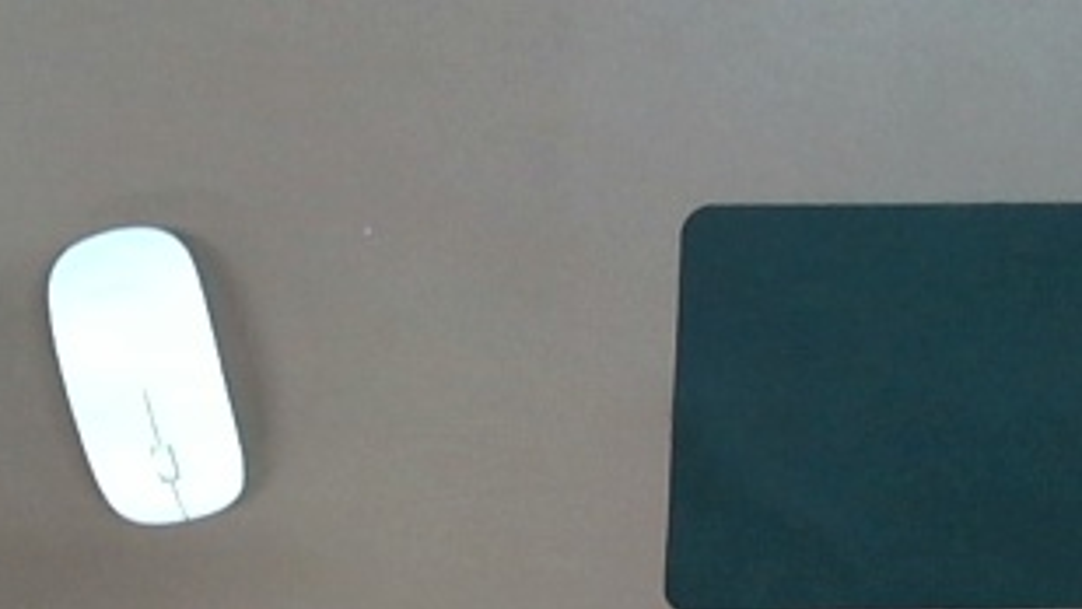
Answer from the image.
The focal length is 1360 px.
(1) Check whether the width of the mouse is under 0.03 m.
Solution: No.
